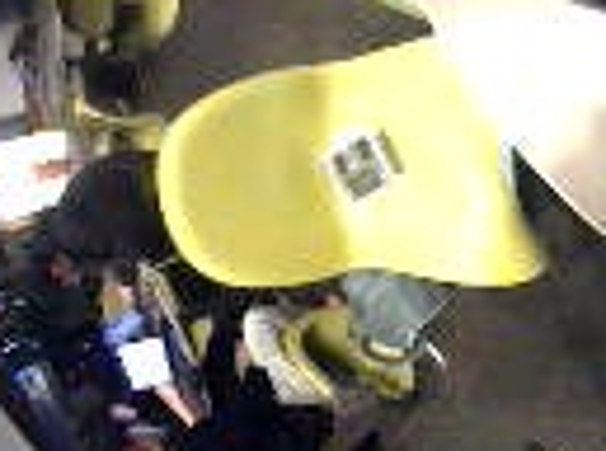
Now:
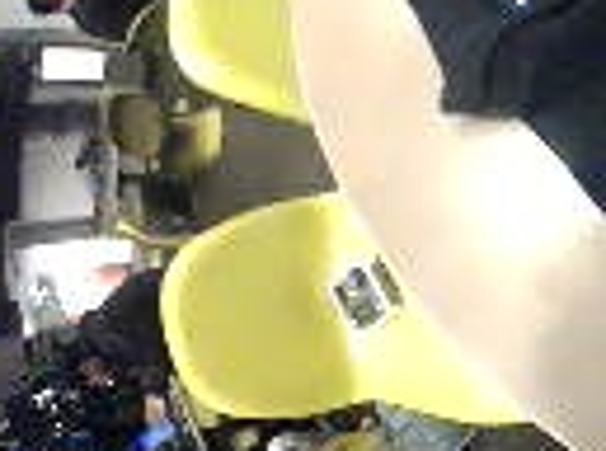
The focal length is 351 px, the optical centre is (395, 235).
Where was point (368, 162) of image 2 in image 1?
[476, 17]
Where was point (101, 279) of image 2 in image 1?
[38, 177]
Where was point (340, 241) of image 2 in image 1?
[338, 112]
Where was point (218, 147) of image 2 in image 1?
[172, 24]
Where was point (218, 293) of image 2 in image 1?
[220, 159]
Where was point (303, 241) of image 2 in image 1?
[304, 110]
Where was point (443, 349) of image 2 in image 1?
[444, 217]
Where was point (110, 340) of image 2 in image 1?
[72, 235]
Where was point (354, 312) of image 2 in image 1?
[352, 182]
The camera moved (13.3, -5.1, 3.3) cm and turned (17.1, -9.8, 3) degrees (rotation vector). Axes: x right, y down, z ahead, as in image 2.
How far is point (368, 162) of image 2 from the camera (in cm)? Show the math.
In image 1: (476, 17)
Lens distortion: too large to triangulate
Depth ≈ 26.9 cm
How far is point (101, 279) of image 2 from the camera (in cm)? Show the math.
In image 1: (38, 177)
Lens distortion: too large to triangulate
Depth ≈ 549.5 cm
